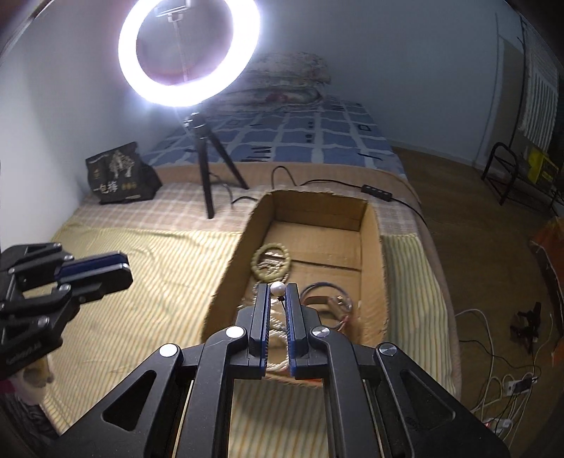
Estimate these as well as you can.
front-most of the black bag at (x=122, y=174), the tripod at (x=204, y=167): tripod
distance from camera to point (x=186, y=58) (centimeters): 24.2
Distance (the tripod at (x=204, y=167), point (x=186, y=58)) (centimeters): 21.1
